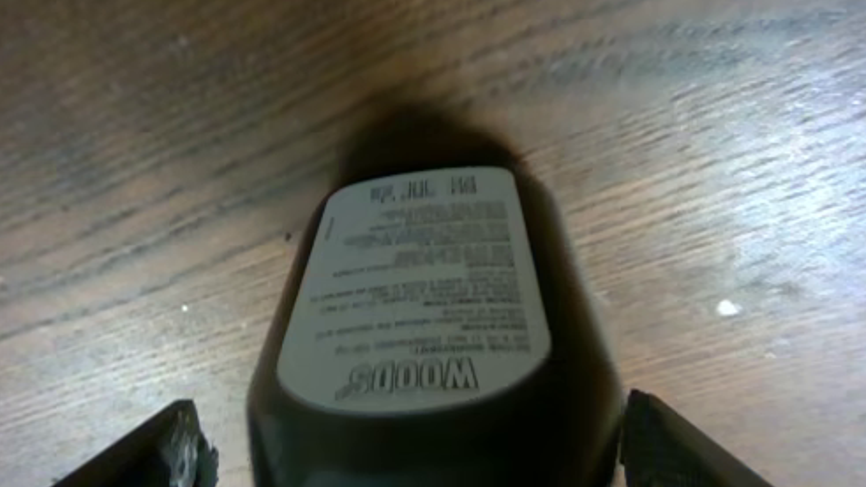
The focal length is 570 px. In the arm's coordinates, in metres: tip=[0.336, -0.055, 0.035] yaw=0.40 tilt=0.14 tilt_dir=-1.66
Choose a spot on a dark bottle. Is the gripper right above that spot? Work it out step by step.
Dark bottle: at (436, 401)
Going straight down, the gripper lands at: (403, 269)
Offset right in the picture: about 0.006 m
Offset up in the picture: about 0.025 m, ignoring height (the point only appears below the landing spot because of the viewpoint)
Picture right, in the arm's axes = (cos(yaw), sin(yaw)) = (cos(0.40), sin(0.40)) = (0.921, 0.389)
Picture up, in the arm's axes = (-sin(yaw), cos(yaw)) = (-0.389, 0.921)
Move = offset right * picture right + offset up * picture up = 0.006 * (0.921, 0.389) + 0.025 * (-0.389, 0.921) = (-0.004, 0.025) m
Goal = tip + move = (0.336, -0.055) + (-0.004, 0.025) = (0.332, -0.030) m
Length of the move = sqrt((-0.004)^2 + 0.025^2) = 0.025 m
Lined up (within 0.02 m)? 0.025 >= 0.02, so no
